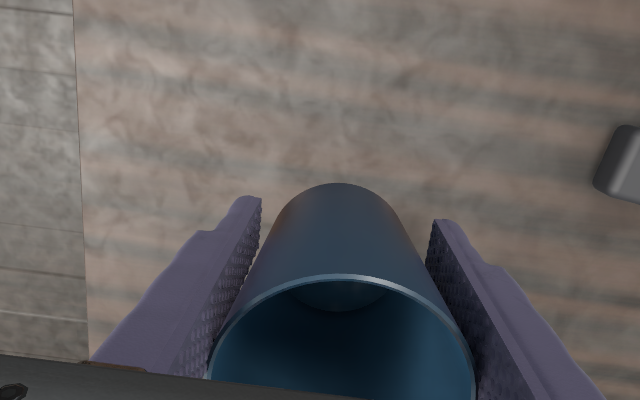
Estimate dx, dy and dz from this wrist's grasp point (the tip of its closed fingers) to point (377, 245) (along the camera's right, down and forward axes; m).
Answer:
(0.007, -0.001, -0.065)

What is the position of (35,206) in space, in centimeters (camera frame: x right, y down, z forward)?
(-77.1, 1.8, 126.2)

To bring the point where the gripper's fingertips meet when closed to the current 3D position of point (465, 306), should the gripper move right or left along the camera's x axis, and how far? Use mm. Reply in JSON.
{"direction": "right", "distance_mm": 35}

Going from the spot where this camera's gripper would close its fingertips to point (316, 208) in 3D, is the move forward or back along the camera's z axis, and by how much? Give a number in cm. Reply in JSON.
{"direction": "back", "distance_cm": 2.9}

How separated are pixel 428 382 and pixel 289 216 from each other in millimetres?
79

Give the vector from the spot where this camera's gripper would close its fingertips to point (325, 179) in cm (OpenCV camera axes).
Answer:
(-0.6, -3.3, 21.9)

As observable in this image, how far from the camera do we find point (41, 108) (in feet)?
3.872

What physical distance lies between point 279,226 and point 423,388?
0.078 metres

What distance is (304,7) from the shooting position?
38.3 cm

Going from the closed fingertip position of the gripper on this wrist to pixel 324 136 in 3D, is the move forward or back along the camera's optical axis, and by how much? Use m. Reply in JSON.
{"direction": "forward", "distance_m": 0.207}

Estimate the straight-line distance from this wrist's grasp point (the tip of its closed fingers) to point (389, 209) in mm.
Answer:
22

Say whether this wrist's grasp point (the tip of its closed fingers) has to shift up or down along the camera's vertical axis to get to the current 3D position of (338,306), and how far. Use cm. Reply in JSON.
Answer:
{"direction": "down", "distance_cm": 3.8}

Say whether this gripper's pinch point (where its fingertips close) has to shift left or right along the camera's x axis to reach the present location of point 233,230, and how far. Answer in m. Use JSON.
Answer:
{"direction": "left", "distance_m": 0.041}

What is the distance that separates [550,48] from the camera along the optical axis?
0.384 m

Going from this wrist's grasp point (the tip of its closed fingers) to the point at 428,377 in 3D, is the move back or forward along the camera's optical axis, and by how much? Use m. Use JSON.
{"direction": "back", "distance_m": 0.048}

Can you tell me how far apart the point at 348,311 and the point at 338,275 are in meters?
0.118

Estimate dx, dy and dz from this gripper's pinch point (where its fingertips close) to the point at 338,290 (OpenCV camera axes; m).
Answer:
(-0.002, 0.029, 0.019)

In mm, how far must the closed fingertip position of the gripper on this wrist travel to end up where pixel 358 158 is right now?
219

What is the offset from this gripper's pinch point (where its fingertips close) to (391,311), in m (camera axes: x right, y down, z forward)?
(0.021, 0.036, 0.003)

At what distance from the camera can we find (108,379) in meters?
0.073
